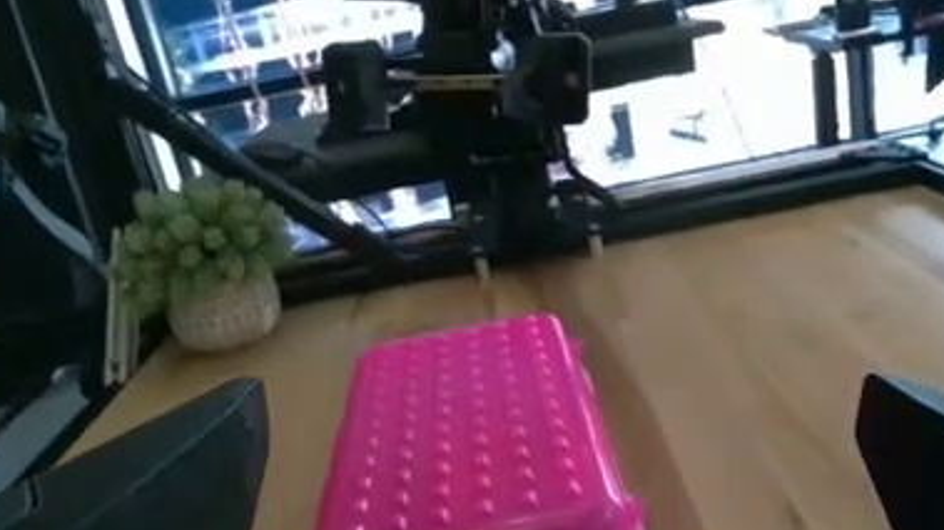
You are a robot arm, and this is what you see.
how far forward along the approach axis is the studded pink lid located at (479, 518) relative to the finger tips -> 15.0 centimeters
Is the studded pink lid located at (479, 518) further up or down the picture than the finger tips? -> Down
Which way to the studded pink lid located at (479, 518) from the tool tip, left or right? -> Left
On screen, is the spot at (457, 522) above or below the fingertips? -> Below
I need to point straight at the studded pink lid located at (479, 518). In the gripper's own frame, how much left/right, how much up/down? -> 1.7 centimeters to the left, 13.3 centimeters down
